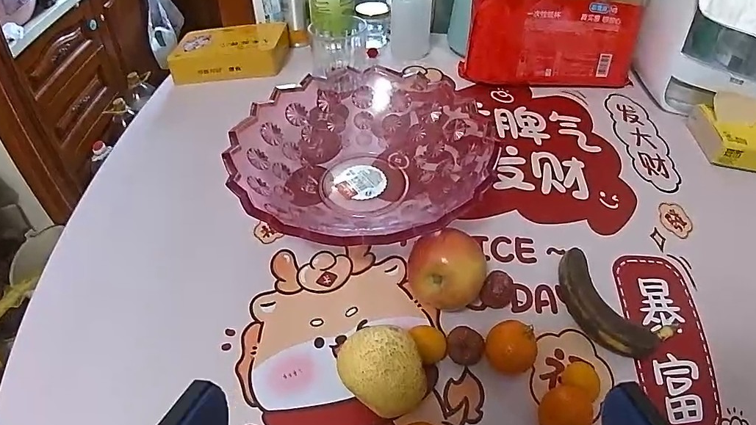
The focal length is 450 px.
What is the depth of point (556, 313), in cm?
40.8
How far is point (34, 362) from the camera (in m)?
0.34
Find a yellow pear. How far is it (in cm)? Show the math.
Pixel: (381, 371)
Endpoints: (362, 328), (403, 415)
Size in pixels = sqrt((403 - 362)^2 + (415 - 328)^2) = 96 px
True size: about 6.9 cm
Distance = focal length * true size / size in pixels = 450 * 6.9 / 96 = 32.3 cm
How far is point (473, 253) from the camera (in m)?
0.37
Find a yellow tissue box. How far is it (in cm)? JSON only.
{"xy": [736, 132], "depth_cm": 53.7}
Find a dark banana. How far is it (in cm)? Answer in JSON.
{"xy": [604, 308], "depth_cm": 38.2}
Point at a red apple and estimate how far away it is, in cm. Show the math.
Pixel: (447, 271)
Endpoints: (447, 229), (447, 310)
Size in pixels = 310 - 229 = 81 px
True size: about 6.9 cm
Distance = focal length * true size / size in pixels = 450 * 6.9 / 81 = 38.3 cm
